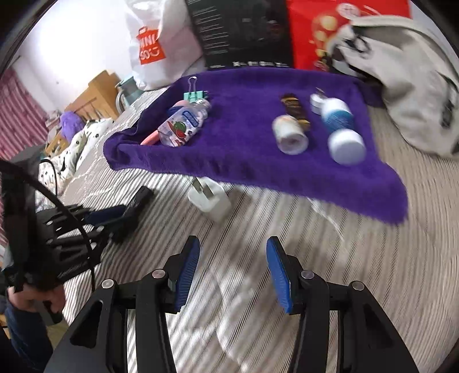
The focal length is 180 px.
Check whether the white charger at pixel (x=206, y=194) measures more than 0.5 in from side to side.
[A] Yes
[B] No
[A] Yes
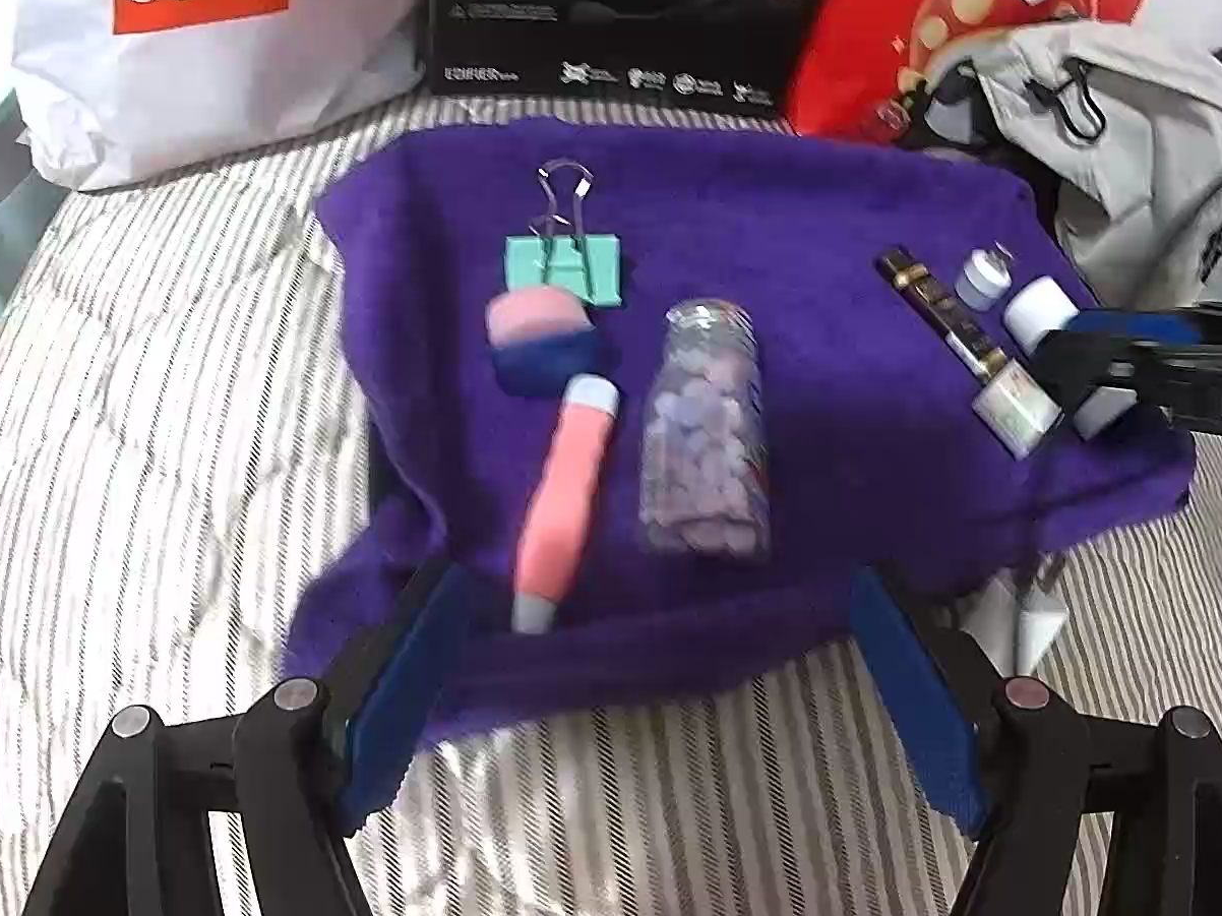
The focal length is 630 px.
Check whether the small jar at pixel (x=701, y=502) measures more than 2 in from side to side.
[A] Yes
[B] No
[B] No
